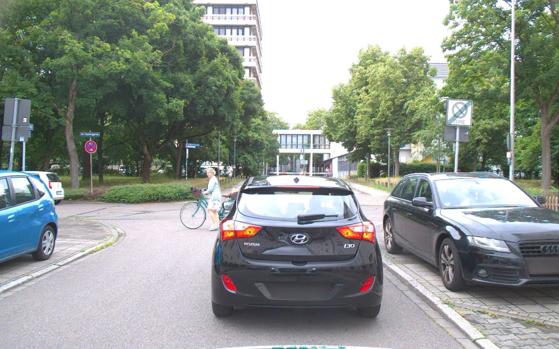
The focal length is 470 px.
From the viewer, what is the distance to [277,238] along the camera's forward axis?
439cm

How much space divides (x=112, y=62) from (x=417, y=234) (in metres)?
21.3

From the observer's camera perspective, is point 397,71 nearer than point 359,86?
Yes

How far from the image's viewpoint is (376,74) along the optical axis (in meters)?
43.2

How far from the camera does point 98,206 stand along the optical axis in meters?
21.4

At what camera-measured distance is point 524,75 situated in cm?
2650

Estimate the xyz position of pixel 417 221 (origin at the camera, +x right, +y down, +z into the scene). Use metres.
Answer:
(2.03, 0.73, 7.18)

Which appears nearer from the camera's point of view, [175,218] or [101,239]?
[101,239]

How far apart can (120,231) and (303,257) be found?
957cm

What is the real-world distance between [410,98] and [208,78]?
67.1 ft

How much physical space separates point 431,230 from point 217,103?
2415cm

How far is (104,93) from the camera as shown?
29.0m

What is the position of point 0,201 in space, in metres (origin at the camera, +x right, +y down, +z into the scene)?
(-4.93, 0.49, 8.18)

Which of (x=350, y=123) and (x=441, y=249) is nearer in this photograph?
(x=441, y=249)

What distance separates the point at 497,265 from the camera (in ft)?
17.4

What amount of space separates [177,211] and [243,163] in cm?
3840

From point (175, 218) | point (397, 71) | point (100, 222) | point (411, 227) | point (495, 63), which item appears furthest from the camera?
point (397, 71)

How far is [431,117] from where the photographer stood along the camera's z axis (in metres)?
32.3

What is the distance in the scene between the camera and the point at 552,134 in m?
30.1

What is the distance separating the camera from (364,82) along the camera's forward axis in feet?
161

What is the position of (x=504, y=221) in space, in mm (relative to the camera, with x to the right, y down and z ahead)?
(2620, 566, 5576)

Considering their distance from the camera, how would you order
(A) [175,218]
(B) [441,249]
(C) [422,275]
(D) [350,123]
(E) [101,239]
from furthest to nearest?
1. (D) [350,123]
2. (A) [175,218]
3. (E) [101,239]
4. (C) [422,275]
5. (B) [441,249]

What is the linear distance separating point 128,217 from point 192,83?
1435cm
